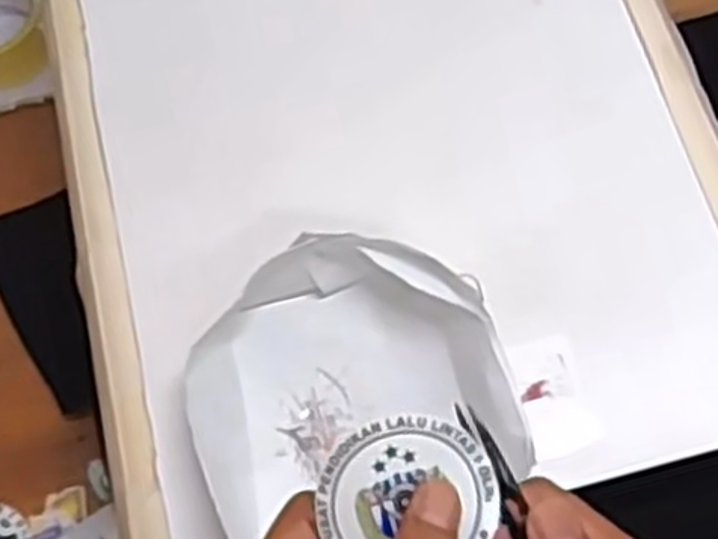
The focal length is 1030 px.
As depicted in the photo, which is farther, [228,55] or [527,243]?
[228,55]

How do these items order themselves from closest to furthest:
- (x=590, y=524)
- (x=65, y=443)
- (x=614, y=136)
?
1. (x=590, y=524)
2. (x=614, y=136)
3. (x=65, y=443)

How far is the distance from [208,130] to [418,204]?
144 millimetres

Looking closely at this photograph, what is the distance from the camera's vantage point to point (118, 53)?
2.221ft

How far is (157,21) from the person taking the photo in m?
0.684

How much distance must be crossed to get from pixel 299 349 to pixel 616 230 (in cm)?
20.0

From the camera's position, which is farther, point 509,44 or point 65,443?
point 65,443

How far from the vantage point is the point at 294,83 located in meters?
0.667

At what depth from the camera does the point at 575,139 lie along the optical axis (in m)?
0.633

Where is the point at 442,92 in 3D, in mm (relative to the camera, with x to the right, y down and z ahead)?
(54, -114, 655)

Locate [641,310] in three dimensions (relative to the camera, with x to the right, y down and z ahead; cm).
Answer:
(16.3, 2.3, 59.5)

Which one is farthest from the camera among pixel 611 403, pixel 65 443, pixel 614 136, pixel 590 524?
pixel 65 443

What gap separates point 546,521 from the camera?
0.358 meters

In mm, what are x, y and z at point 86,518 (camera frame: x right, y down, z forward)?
(-188, 171, 731)

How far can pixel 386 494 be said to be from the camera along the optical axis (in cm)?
36.6

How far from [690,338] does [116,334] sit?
330 millimetres

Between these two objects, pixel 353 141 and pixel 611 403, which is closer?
pixel 611 403

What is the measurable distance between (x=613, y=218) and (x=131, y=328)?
0.292 m

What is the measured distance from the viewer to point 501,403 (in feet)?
1.745

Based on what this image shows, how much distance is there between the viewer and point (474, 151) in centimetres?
63.8

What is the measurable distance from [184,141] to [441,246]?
0.178m

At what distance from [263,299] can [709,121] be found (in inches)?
11.87

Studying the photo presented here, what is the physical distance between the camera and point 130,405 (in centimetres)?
59.1
